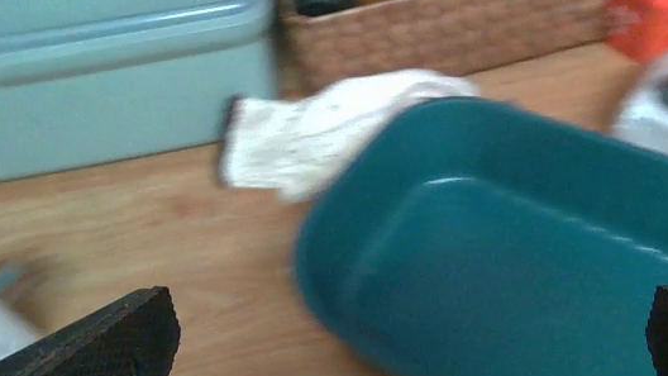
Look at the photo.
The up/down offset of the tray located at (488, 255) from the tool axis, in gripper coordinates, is 11.8 centimeters down.
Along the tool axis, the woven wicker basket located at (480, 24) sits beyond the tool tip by 31.1 centimeters.
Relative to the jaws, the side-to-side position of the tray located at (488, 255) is 4.5 centimeters right.
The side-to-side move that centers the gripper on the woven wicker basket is 5.1 centimeters right.
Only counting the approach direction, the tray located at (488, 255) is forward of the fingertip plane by 16.3 centimeters.
